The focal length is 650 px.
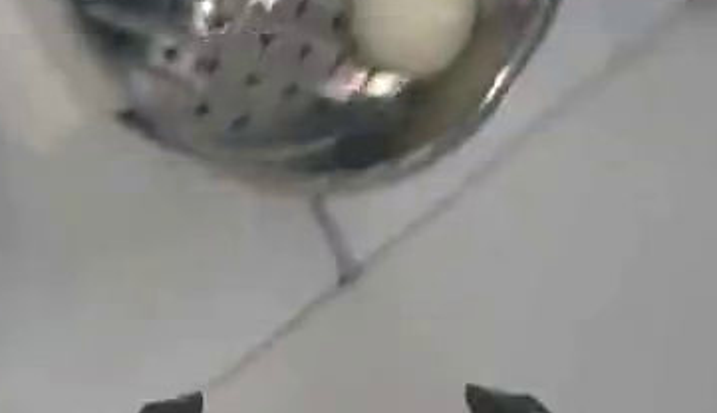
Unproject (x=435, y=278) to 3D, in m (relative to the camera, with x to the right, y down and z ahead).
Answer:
(0.069, 0.066, 0.591)

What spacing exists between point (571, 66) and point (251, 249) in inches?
16.43

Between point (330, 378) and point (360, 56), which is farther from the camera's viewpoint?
point (330, 378)

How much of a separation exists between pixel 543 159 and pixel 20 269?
1.638 feet

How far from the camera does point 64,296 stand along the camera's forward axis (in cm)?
46.1

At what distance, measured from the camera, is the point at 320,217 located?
23.08 inches

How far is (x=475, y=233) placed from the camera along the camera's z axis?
0.624 meters

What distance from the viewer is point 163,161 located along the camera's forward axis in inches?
19.10

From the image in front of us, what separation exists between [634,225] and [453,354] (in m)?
0.196

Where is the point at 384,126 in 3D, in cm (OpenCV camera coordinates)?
(1.4, -4.4, 36.7)

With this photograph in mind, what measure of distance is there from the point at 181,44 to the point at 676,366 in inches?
14.85

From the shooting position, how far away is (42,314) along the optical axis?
0.454 meters

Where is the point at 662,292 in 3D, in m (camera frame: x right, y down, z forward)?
(0.228, 0.066, 0.501)

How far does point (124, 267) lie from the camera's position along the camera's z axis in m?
0.484

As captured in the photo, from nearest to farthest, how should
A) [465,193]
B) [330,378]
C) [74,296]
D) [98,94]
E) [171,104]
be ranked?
1. [98,94]
2. [171,104]
3. [74,296]
4. [330,378]
5. [465,193]

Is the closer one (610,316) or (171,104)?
(171,104)

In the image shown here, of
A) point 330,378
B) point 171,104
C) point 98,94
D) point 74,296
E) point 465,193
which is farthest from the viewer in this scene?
point 465,193

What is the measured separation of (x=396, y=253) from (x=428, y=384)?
16.8cm

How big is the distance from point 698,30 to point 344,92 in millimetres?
584

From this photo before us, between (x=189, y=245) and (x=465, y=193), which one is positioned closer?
(x=189, y=245)

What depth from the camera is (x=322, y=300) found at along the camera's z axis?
1.999ft

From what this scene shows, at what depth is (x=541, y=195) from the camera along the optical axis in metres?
0.639

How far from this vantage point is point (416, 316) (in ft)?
1.842
